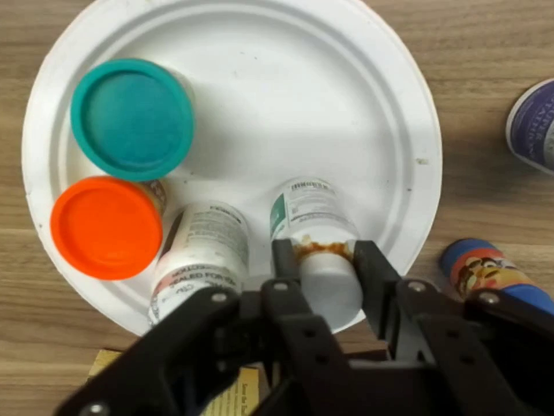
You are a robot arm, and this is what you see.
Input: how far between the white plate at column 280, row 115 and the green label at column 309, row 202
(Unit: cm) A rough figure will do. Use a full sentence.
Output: The white plate at column 280, row 115 and the green label at column 309, row 202 sit about 5cm from each other.
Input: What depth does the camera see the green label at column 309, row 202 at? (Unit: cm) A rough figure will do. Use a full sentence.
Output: The z-distance from the camera to the green label at column 309, row 202 is 21cm.
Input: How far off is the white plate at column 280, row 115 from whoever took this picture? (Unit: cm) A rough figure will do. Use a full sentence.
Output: The white plate at column 280, row 115 sits 23cm from the camera.
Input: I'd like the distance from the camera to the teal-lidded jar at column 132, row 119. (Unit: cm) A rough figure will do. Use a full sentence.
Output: In camera coordinates, the teal-lidded jar at column 132, row 119 has a depth of 17cm.
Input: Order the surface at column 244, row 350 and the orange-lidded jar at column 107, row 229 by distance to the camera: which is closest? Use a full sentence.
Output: Between the surface at column 244, row 350 and the orange-lidded jar at column 107, row 229, the one closer to the camera is the surface at column 244, row 350.
